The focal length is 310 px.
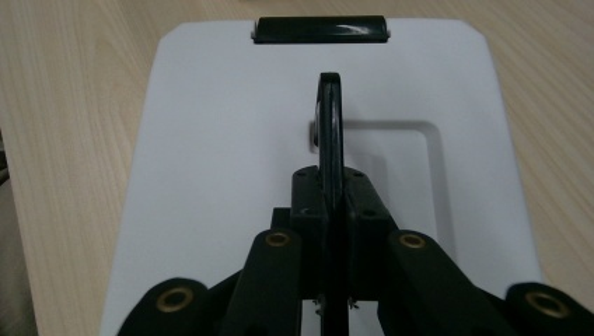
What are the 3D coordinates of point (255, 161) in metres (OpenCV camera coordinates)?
(-0.019, -0.003, 0.140)

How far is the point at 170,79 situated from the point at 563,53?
230 mm

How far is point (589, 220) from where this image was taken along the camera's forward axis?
152 mm

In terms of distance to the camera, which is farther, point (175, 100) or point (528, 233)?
point (175, 100)

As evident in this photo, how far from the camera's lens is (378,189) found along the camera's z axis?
0.140 meters

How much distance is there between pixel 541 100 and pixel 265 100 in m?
0.159

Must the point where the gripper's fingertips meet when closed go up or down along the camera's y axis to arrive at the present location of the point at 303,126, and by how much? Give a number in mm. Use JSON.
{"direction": "up", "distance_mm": 26}

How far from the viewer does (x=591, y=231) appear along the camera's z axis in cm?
15.0

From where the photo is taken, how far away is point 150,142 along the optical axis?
145mm

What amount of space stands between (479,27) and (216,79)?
0.167 metres

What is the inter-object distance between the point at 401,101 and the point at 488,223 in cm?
6.6

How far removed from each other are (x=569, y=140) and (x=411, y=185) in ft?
0.342

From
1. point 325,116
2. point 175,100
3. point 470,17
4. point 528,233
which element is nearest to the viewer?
point 325,116

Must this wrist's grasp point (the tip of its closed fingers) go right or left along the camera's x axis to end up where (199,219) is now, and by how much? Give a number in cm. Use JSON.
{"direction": "left", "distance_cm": 5.1}

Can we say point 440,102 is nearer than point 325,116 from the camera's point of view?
No

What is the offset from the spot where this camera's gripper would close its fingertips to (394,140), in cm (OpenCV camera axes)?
(3.8, -1.9, 3.2)

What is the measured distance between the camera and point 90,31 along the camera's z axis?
0.200 metres

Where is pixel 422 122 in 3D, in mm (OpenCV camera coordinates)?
(59, -21, 143)

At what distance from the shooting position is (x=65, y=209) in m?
0.164

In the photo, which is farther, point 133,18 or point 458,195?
point 133,18

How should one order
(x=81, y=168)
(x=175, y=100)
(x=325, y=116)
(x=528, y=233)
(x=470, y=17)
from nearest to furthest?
1. (x=325, y=116)
2. (x=528, y=233)
3. (x=175, y=100)
4. (x=81, y=168)
5. (x=470, y=17)

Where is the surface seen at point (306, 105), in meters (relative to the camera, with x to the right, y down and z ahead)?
(0.005, -0.030, 0.147)

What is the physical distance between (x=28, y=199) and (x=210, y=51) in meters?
0.130

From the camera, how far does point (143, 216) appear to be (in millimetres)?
134

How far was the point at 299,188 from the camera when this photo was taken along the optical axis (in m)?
0.091

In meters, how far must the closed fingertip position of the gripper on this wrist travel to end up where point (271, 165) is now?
0.034

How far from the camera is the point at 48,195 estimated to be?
0.167m
